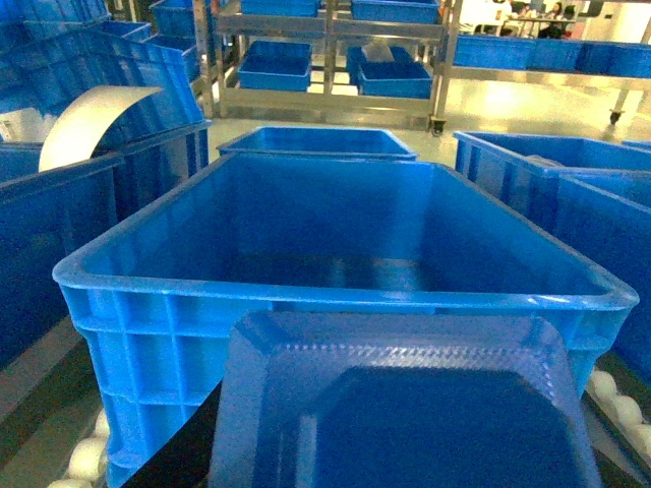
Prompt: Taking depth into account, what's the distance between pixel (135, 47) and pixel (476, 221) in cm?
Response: 64.9 cm

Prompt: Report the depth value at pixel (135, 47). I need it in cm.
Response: 70.4 cm

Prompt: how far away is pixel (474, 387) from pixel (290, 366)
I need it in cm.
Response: 3.2 cm

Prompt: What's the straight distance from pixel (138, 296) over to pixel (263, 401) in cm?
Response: 16.0 cm

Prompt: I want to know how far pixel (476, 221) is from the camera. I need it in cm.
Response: 43.3 cm

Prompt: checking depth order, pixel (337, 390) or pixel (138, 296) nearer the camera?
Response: pixel (337, 390)

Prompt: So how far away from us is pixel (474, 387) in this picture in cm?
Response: 6.7 cm

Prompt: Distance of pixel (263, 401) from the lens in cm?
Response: 7.1 cm

